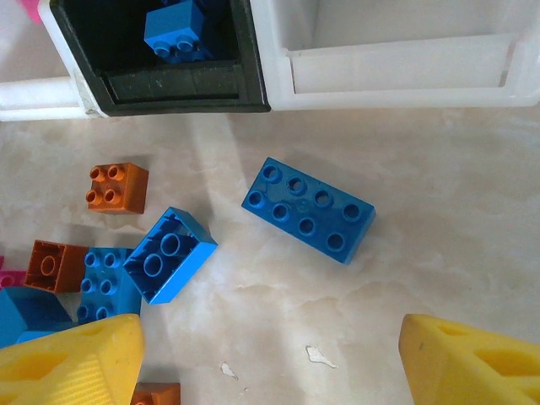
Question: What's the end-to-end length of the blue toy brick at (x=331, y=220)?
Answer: approximately 0.065 m

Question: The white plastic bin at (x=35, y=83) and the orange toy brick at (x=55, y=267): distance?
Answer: approximately 0.132 m

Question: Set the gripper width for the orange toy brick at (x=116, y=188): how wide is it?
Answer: approximately 0.036 m

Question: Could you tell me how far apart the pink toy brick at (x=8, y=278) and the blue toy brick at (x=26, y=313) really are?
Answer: approximately 0.039 m

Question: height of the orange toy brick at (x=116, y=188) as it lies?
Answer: approximately 0.024 m

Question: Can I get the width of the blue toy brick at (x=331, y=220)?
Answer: approximately 0.031 m

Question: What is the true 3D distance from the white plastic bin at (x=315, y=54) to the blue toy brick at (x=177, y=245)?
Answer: approximately 0.128 m

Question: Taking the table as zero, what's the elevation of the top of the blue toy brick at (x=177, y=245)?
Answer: approximately 0.025 m

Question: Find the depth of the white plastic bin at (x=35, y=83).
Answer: approximately 0.235 m

